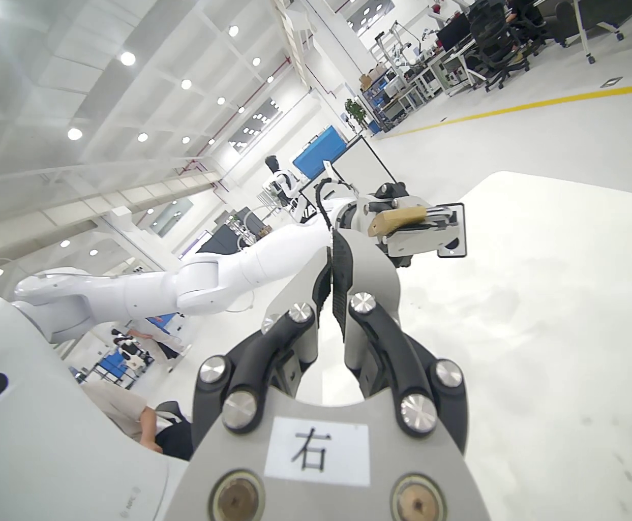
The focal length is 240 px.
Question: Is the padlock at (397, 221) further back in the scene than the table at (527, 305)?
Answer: no

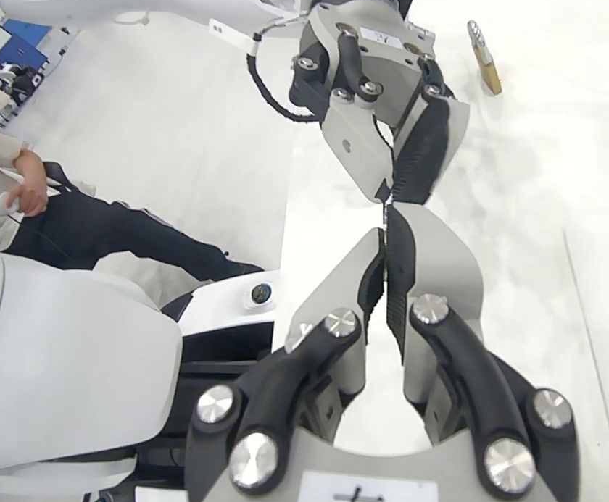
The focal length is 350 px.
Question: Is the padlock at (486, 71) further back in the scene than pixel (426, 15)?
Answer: no

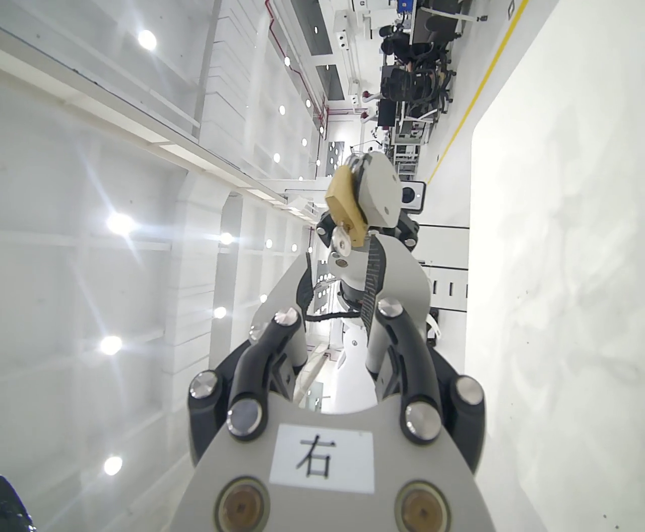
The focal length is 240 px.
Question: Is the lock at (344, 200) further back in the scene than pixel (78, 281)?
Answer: no

